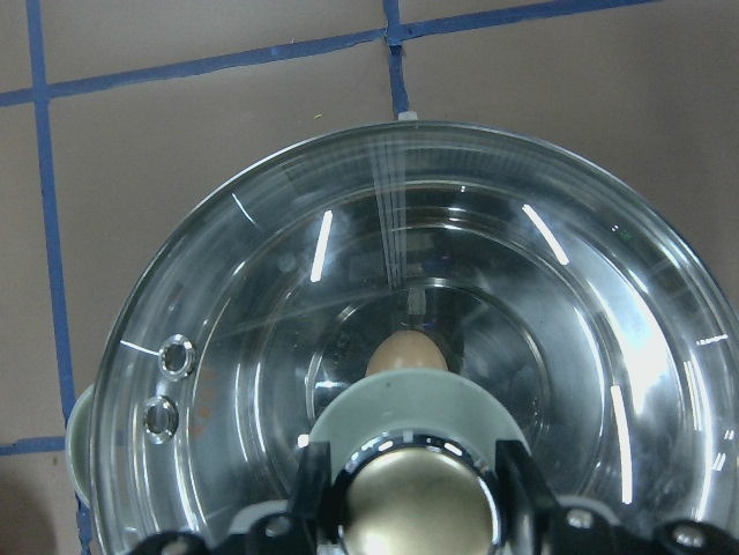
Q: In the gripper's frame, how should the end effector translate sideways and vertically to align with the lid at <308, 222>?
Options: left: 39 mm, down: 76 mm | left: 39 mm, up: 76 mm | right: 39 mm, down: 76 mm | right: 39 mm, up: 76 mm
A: left: 39 mm, up: 76 mm
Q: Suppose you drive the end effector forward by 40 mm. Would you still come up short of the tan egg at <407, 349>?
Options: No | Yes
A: Yes
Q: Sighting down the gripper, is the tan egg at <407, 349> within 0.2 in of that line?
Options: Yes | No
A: No
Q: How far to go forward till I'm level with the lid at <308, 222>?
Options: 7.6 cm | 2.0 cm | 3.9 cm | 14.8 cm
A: 7.6 cm
